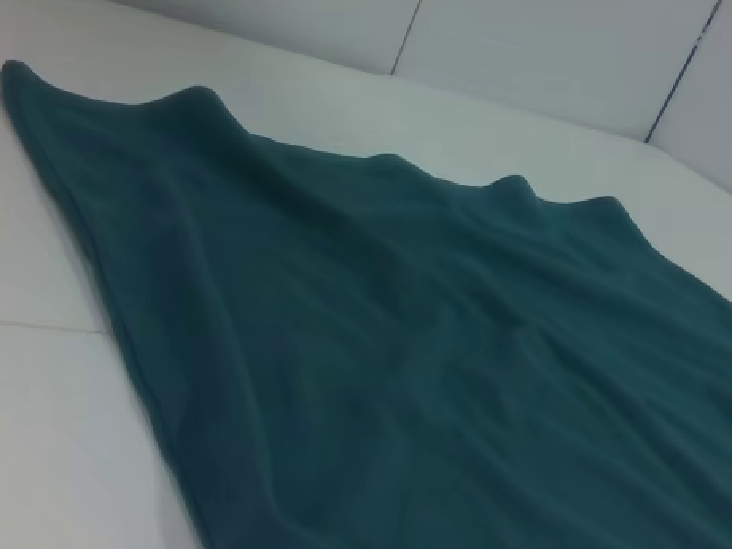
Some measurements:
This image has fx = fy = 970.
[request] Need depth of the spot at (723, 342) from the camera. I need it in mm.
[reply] The spot at (723, 342) sits about 615 mm away.
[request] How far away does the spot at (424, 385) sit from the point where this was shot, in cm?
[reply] 42.9 cm from the camera.
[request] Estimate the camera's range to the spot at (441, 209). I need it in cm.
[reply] The spot at (441, 209) sits about 65.3 cm away.
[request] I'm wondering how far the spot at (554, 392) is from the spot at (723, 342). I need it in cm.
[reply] ~19.2 cm
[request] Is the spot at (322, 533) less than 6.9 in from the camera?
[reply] No
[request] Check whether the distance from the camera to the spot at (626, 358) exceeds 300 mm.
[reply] Yes
